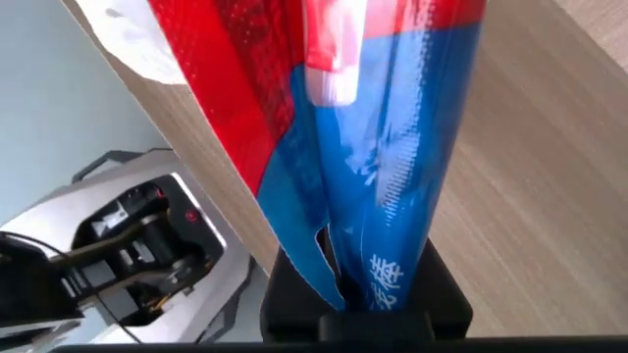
### Pick the nearer of the spot at pixel [8, 187] and the spot at pixel [490, 228].
[1] the spot at pixel [8, 187]
[2] the spot at pixel [490, 228]
[2] the spot at pixel [490, 228]

### Given the spot at pixel [51, 159] and the spot at pixel [582, 160], return the one farther from the camera.
[1] the spot at pixel [51, 159]
[2] the spot at pixel [582, 160]
[1] the spot at pixel [51, 159]

### Which of these two is further from the camera: the spot at pixel [31, 50], the spot at pixel [602, 261]?
[1] the spot at pixel [602, 261]
[2] the spot at pixel [31, 50]
[2] the spot at pixel [31, 50]

### How far does the spot at pixel [21, 91] lie from the point of view of this shot?
[1] 0.55m
[2] 0.27m
[3] 2.37m
[4] 1.14m
[4] 1.14m

### Using depth, how far is the spot at pixel [21, 91] from the spot at pixel [8, 187]?
[1] 1.97m
[2] 0.35m
[3] 0.62m
[4] 1.10m
[2] 0.35m

